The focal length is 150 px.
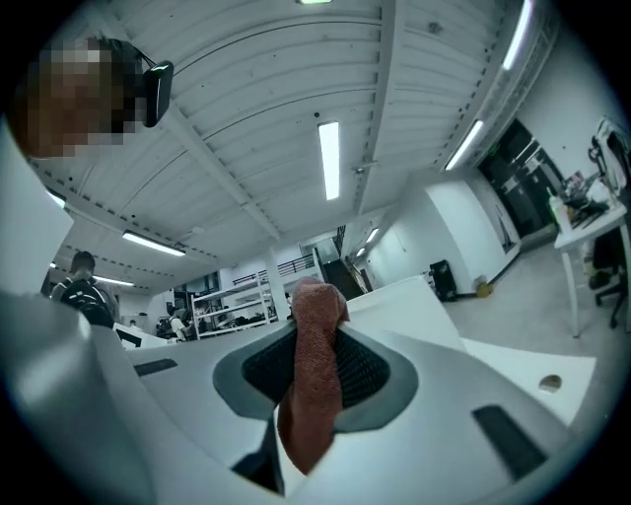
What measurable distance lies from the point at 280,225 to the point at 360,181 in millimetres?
1952

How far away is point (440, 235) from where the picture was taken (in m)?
2.517

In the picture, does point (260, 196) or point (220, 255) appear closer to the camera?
point (260, 196)

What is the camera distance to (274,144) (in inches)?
61.71

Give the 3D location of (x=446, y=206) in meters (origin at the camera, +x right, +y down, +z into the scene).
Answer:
(2.607, -0.868, 2.382)

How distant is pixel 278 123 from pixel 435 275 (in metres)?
3.945

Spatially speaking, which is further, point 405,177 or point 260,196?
point 405,177

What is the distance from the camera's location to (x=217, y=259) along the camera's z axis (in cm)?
369.2

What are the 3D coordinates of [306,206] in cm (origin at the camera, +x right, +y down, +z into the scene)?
(-21.6, -88.8, 299.6)

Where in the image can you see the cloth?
(316,380)

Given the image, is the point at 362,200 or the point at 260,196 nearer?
the point at 260,196

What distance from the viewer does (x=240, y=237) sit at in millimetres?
3210

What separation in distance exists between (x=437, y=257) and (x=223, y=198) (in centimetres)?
429.4

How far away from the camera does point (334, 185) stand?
1981mm

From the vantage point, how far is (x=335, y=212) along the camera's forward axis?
3.553 m

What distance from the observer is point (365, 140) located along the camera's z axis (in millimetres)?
1829

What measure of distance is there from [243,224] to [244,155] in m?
1.569

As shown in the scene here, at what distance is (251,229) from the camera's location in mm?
3119
